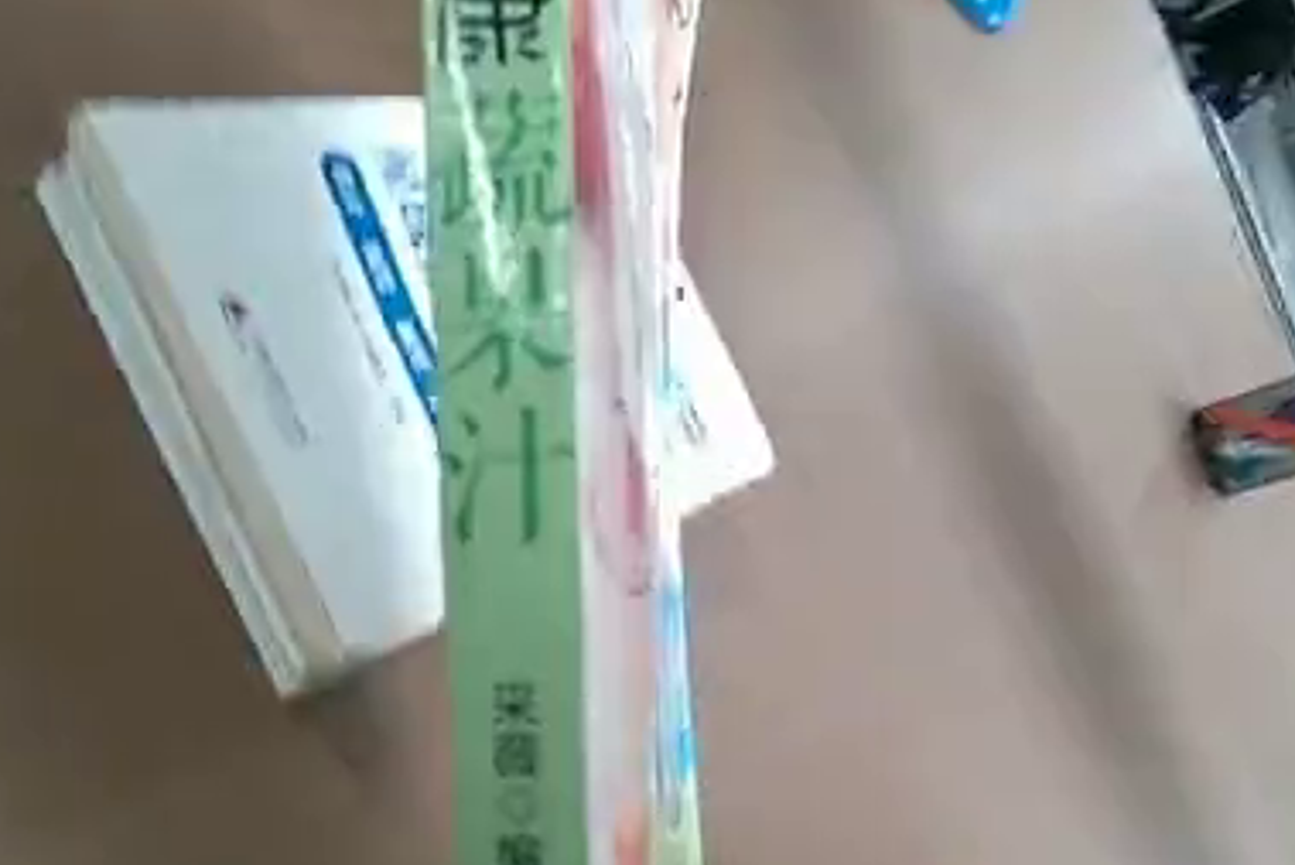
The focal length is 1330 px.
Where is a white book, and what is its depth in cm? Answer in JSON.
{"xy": [240, 237], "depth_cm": 39.7}
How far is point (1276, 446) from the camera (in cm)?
106.4
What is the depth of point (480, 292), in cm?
9.7
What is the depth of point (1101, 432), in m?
0.962
